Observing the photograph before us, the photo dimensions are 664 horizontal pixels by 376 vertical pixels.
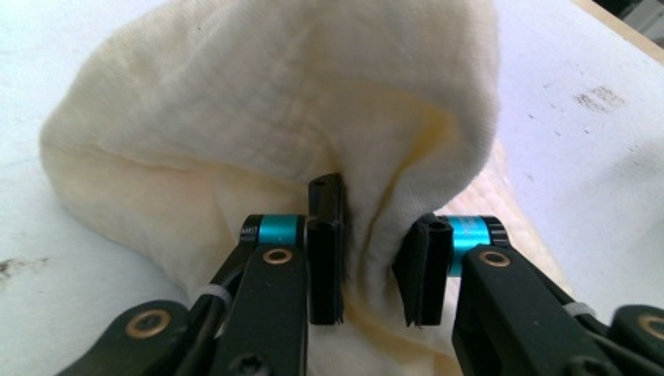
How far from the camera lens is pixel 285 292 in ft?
0.197

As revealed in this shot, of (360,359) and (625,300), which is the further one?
(625,300)

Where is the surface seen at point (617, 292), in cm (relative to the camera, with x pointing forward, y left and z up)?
(15.9, -13.4, -4.9)

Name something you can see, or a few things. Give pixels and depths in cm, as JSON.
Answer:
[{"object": "cloth", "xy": [274, 101], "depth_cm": 9.3}]

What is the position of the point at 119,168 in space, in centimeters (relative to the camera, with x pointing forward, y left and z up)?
(10.5, 6.6, 0.6)

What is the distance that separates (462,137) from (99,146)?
10.1 cm

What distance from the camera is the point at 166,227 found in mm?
98

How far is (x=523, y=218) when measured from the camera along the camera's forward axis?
166 millimetres

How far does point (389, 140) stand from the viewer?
0.279 ft

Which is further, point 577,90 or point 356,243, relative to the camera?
point 577,90

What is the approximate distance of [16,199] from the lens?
0.381ft

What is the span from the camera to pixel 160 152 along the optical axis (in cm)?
10.4

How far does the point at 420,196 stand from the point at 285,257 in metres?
0.036

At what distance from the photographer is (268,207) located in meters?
0.112

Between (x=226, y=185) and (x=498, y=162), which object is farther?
(x=498, y=162)

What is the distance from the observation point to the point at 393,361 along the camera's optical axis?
0.098 metres

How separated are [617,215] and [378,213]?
17.8 cm

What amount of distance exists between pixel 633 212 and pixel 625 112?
0.109 metres
